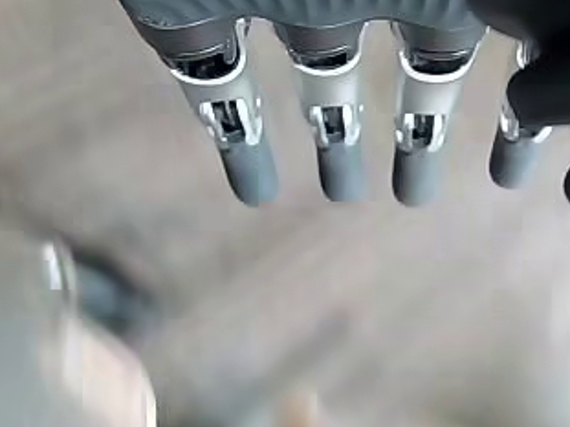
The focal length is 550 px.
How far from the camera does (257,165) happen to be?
0.548 ft

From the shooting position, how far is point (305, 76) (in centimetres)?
15.2

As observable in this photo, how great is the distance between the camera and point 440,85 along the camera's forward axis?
0.14 metres

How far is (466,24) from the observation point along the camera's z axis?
0.09 m

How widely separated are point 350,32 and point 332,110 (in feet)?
0.11

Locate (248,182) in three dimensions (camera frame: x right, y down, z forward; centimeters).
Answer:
(-1.0, -0.8, 17.0)

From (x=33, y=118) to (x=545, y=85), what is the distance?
1.798 ft

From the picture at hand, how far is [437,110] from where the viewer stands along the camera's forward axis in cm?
15.3

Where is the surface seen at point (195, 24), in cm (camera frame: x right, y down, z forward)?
(-1.5, -3.3, 11.1)

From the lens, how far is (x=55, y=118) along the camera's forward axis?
0.56 m

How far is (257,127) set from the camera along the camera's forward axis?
158 millimetres

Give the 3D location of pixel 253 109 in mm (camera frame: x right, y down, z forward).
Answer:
(-7, -26, 152)

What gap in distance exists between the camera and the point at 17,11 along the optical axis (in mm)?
554

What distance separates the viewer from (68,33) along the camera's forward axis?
560 millimetres
